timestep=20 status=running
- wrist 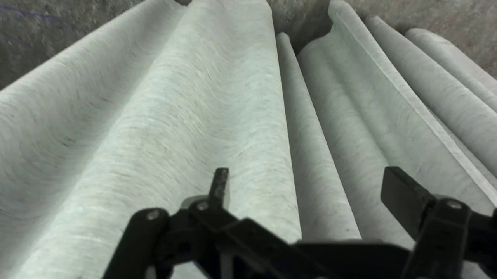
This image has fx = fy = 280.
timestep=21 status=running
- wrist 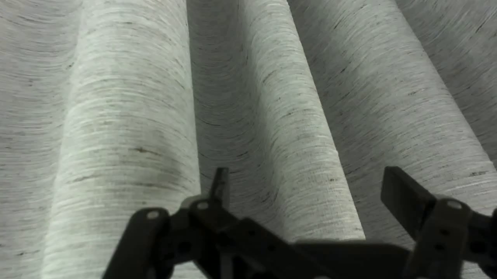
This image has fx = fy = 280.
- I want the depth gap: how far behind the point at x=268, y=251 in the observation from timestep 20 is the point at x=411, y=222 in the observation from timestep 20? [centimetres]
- By about 4.7 centimeters.
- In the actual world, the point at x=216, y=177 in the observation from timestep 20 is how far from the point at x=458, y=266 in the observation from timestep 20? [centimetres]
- Roughly 9.8 centimeters in a straight line.
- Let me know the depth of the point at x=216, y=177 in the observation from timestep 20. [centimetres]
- It's 14.1 centimeters away.
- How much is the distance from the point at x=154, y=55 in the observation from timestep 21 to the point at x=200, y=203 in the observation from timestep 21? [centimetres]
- 13.6 centimeters
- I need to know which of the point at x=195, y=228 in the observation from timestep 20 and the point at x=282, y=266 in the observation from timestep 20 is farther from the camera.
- the point at x=195, y=228 in the observation from timestep 20
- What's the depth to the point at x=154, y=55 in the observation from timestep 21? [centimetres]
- About 20.7 centimeters.
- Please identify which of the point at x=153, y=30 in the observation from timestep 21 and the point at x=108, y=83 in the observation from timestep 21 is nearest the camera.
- The nearer one is the point at x=108, y=83 in the observation from timestep 21.
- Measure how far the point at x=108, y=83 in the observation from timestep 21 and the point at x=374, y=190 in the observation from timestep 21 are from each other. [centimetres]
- About 27.5 centimeters.
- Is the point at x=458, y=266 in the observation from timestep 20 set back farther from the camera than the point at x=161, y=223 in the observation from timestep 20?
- No.
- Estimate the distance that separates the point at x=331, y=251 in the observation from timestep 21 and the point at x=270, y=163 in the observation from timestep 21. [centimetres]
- I get 16.5 centimeters.
